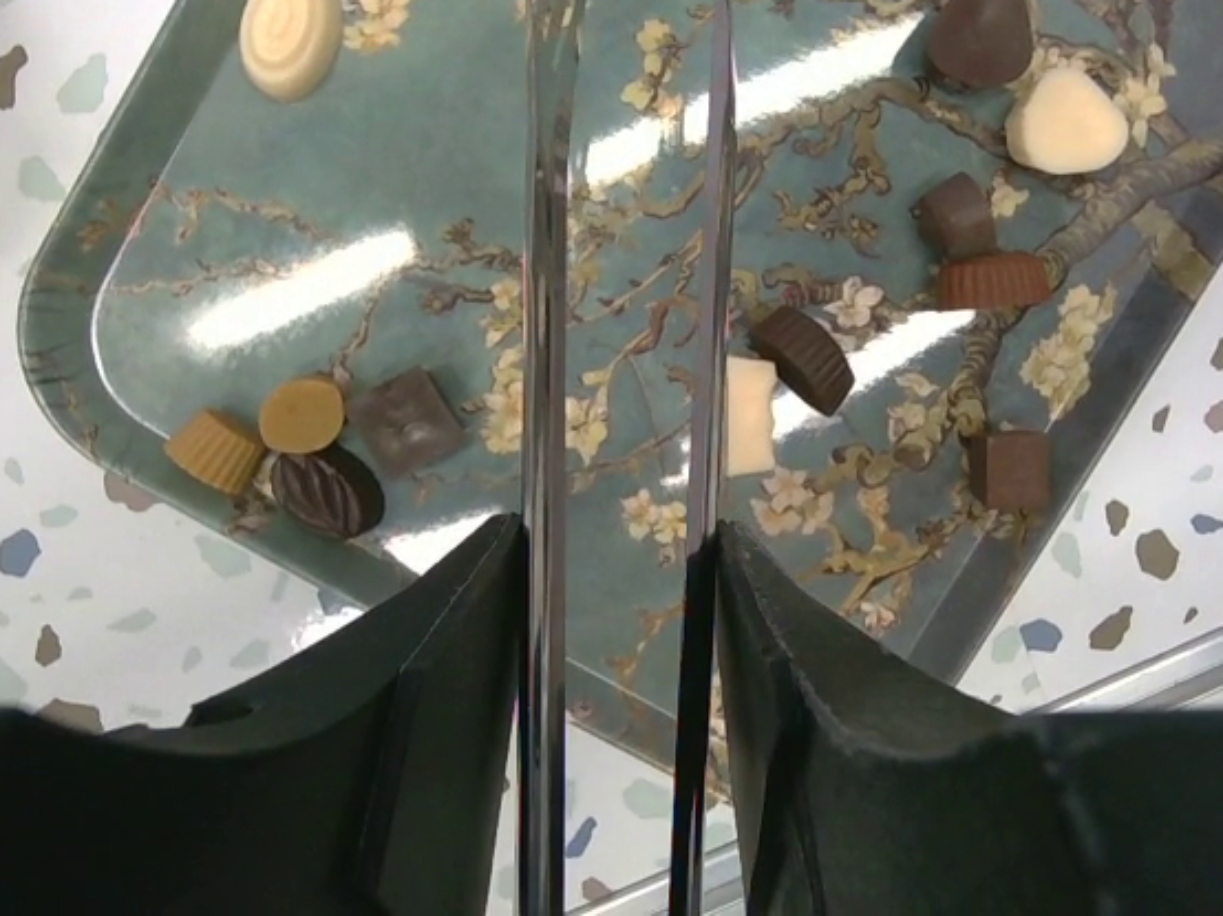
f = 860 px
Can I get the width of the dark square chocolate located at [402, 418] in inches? The true width of the dark square chocolate located at [402, 418] is 1.1 inches.
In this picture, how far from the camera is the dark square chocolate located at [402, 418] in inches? In camera coordinates, the dark square chocolate located at [402, 418] has a depth of 10.0 inches.
